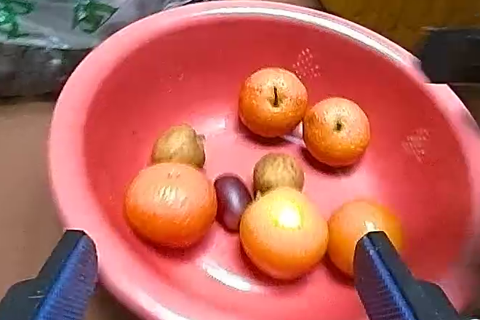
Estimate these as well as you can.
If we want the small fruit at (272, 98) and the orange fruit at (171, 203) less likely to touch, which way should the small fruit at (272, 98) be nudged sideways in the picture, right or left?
right
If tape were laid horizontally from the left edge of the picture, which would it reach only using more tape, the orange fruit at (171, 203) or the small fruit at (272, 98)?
the small fruit
